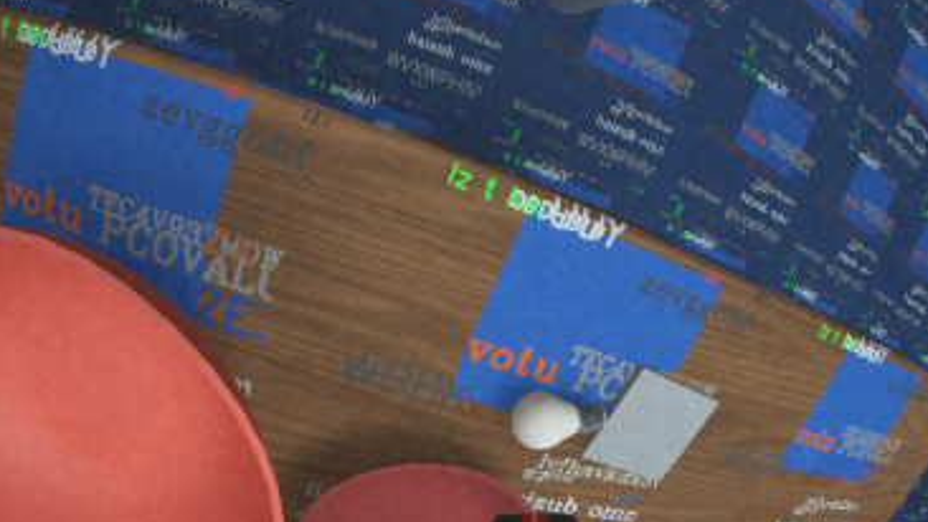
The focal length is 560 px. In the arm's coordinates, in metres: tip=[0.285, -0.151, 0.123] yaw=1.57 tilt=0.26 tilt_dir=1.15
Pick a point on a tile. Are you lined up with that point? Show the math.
Tile: pixel (650, 424)
Spot straight below the gripper: (466, 313)
Error right in the picture ≈ 0.078 m
Error up in the picture ≈ -0.063 m
Picture right, in the arm's axes = (cos(yaw), sin(yaw)) = (cos(1.57), sin(1.57)) = (0.001, 1.000)
Picture up, in the arm's axes = (-sin(yaw), cos(yaw)) = (-1.000, 0.001)
Move = error right × picture right + error up × picture up = 0.078 × (0.001, 1.000) + (-0.063) × (-1.000, 0.001) = (0.063, 0.078) m
Goal = tip + move = (0.285, -0.151) + (0.063, 0.078) = (0.348, -0.073) m
Length of the move = √(0.063² + 0.078²) = 0.100 m
Lined up (within 0.02 m)? 0.100 ≥ 0.02, so no
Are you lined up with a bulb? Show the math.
Bulb: pixel (554, 419)
Spot straight below the gripper: (466, 313)
Error right in the picture ≈ 0.028 m
Error up in the picture ≈ -0.039 m
Picture right, in the arm's axes = (cos(yaw), sin(yaw)) = (cos(1.57), sin(1.57)) = (0.001, 1.000)
Picture up, in the arm's axes = (-sin(yaw), cos(yaw)) = (-1.000, 0.001)
Move = error right × picture right + error up × picture up = 0.028 × (0.001, 1.000) + (-0.039) × (-1.000, 0.001) = (0.039, 0.028) m
Goal = tip + move = (0.285, -0.151) + (0.039, 0.028) = (0.324, -0.123) m
Length of the move = √(0.039² + 0.028²) = 0.048 m
Lined up (within 0.02 m)? 0.048 ≥ 0.02, so no
